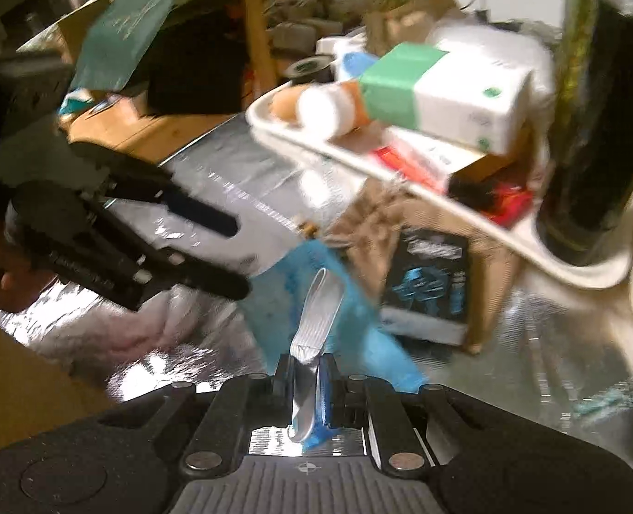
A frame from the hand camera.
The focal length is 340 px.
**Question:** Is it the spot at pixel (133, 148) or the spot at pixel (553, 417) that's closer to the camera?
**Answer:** the spot at pixel (553, 417)

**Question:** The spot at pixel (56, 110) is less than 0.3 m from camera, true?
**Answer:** yes

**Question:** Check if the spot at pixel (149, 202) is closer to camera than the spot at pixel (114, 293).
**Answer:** no

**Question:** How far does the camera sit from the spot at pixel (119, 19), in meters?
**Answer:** 0.527 m

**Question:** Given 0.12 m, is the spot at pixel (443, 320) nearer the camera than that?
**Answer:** no

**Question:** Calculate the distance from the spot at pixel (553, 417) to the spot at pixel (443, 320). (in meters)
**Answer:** 0.099 m

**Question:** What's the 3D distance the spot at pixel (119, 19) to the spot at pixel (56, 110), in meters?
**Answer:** 0.616 m

